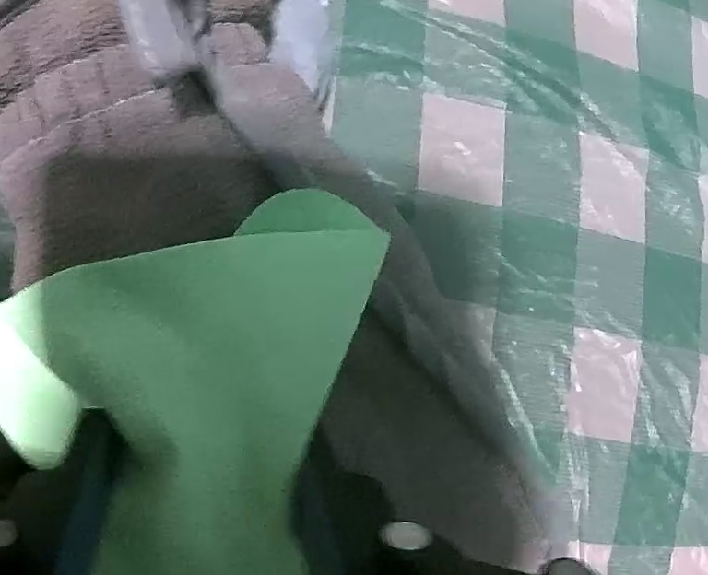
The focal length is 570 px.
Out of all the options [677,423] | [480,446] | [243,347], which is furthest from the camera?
[677,423]

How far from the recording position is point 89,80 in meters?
0.10

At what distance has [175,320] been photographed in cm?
10.2

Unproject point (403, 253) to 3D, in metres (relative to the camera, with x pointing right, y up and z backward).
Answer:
(0.012, 0.008, -0.137)

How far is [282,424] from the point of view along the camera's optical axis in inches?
4.05

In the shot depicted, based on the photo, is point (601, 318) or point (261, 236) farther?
point (601, 318)

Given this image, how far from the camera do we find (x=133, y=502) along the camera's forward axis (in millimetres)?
97

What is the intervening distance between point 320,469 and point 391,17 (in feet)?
0.52

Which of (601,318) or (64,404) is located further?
(601,318)

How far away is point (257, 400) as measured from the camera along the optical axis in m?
0.10

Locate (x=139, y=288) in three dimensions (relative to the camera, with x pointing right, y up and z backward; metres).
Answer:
(-0.041, 0.000, -0.103)

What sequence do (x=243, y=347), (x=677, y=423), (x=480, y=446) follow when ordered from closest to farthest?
(x=243, y=347)
(x=480, y=446)
(x=677, y=423)

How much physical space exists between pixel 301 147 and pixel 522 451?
9.5 cm

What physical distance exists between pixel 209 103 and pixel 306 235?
0.03 m

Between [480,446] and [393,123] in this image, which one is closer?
[480,446]

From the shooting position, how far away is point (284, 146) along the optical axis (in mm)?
113

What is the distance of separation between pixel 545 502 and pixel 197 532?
9.6 centimetres

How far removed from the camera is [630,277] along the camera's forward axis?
188 mm

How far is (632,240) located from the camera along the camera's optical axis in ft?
0.62

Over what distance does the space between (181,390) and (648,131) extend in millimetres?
195

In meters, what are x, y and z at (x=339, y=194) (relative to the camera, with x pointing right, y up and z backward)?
(-0.003, 0.020, -0.121)

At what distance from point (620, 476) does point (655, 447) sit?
1.8 centimetres

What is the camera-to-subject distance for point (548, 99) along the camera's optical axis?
0.633 ft
